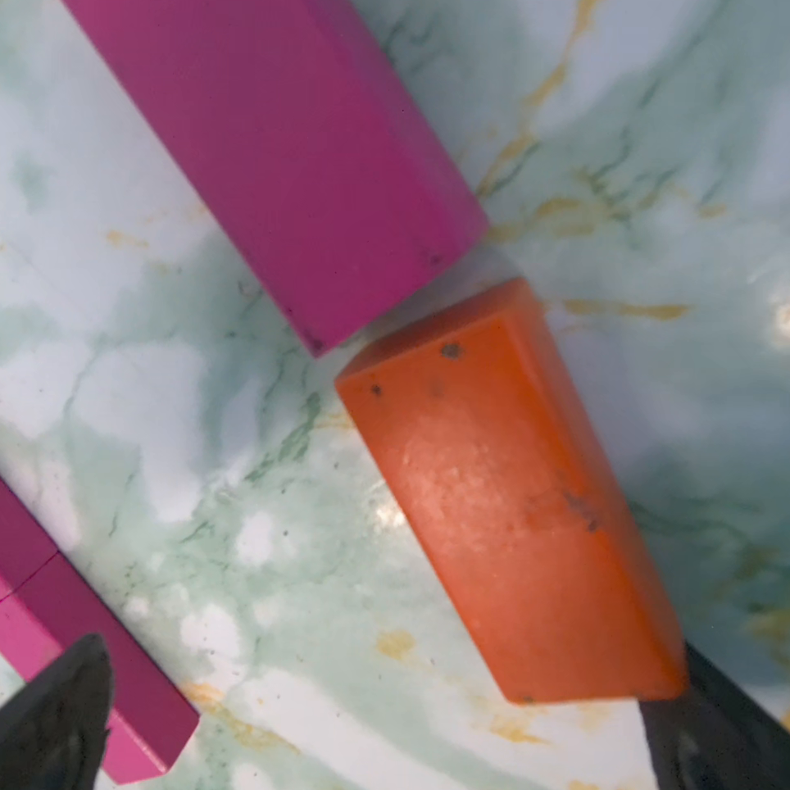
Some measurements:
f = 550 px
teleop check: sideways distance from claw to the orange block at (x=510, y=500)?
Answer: Right: 0.7 in
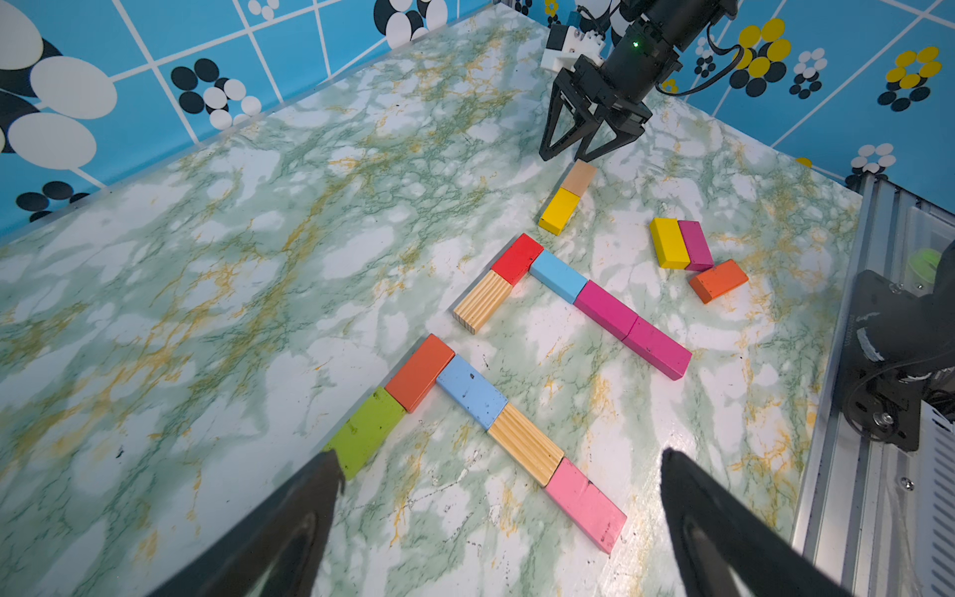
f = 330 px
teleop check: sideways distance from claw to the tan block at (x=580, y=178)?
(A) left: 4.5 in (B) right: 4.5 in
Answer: B
